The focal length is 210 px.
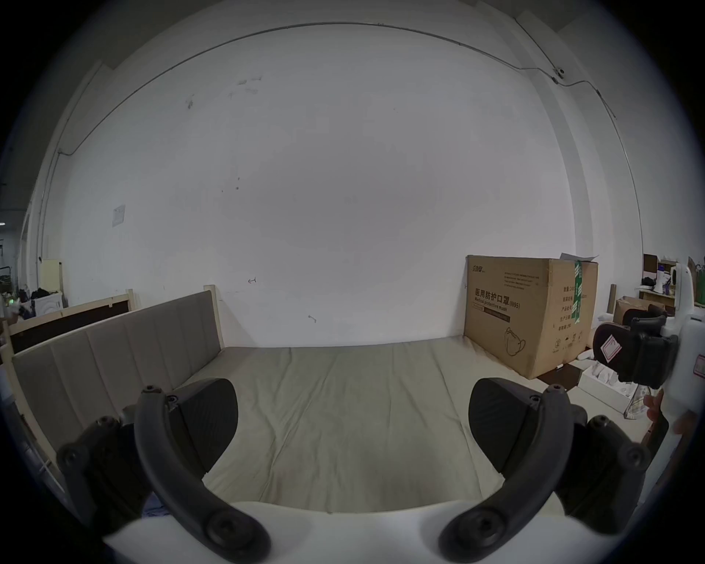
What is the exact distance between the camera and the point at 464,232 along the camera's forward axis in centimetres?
113.3

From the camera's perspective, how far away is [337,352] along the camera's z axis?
42.02 inches

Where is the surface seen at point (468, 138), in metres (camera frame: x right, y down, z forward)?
(0.787, -0.985, 1.056)

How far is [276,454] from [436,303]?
42.81 inches

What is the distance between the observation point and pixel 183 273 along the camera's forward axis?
3.404ft

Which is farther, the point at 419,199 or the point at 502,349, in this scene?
the point at 419,199

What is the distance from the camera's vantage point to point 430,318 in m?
1.18

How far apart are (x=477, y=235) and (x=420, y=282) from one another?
1.639 feet

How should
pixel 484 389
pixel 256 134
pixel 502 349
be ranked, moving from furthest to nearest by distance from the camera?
pixel 256 134
pixel 502 349
pixel 484 389

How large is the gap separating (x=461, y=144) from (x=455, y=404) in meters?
1.46

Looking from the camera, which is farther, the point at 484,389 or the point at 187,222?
the point at 187,222

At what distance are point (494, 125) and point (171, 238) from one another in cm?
242.6

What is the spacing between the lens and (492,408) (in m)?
0.06

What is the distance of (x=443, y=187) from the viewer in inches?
43.04

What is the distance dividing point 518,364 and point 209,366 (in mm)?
1462

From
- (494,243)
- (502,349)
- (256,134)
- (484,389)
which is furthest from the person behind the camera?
(494,243)

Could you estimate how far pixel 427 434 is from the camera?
46.1 cm

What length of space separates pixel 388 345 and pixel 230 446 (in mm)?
909

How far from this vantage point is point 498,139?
1.06m

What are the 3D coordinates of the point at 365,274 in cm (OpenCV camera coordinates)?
(7.0, -4.4, 112.7)

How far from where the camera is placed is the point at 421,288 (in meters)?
1.16

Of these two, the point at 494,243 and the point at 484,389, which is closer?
the point at 484,389

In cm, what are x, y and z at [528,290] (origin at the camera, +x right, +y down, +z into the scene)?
(72.5, 3.3, 66.8)
